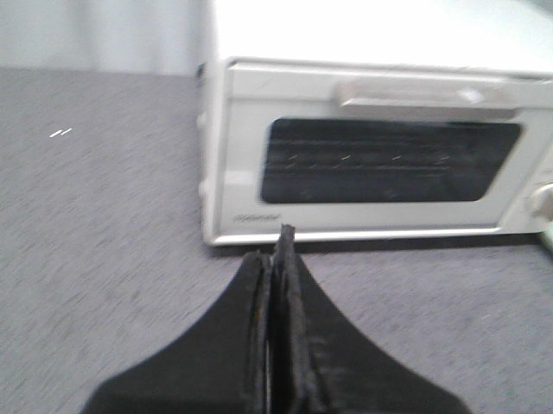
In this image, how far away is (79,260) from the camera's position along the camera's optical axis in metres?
0.38

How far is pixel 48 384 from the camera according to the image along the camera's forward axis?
0.30m

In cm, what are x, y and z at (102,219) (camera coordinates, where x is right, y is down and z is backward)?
(-17.4, 3.2, -42.4)

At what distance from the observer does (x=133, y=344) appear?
1.071 feet

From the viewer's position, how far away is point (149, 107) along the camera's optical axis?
0.60 metres

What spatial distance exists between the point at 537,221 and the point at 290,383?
0.45 metres

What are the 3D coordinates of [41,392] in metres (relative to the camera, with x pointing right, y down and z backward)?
(-0.161, 0.140, -0.292)

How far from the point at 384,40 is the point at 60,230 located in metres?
0.34

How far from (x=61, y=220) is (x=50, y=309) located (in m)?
0.10

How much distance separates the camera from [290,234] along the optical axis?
0.14 m

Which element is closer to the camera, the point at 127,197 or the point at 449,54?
the point at 449,54

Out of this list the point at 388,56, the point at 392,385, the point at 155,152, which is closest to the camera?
the point at 392,385

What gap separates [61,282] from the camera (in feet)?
1.19

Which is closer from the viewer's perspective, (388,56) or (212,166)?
(388,56)

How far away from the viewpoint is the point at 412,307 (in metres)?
0.39

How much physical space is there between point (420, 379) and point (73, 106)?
612 mm

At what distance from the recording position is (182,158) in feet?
1.71

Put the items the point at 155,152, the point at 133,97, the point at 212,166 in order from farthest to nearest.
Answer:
1. the point at 133,97
2. the point at 155,152
3. the point at 212,166

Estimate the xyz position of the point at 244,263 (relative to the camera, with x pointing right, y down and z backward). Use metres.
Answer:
(-0.009, 0.021, -0.115)

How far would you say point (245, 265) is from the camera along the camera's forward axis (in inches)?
4.46

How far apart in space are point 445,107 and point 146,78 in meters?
0.50

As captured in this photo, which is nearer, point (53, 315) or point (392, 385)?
point (392, 385)

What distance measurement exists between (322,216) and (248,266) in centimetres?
27.9
